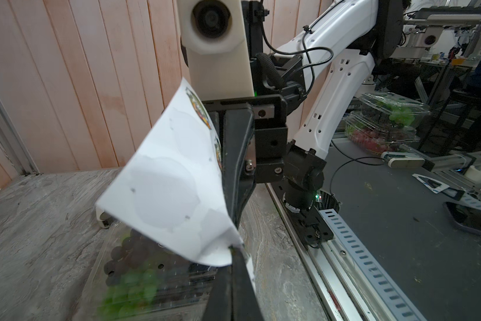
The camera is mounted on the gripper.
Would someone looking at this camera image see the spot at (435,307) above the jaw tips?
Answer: No.
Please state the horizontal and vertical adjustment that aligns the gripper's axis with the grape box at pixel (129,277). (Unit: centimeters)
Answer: Move 14.2 cm left and 18.4 cm down.
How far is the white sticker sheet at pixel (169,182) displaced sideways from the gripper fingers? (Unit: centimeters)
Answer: 1.9 cm left, roughly.
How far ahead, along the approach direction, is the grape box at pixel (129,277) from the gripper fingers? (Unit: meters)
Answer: Around 0.107 m forward.
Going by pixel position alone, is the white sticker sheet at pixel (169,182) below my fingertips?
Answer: No.
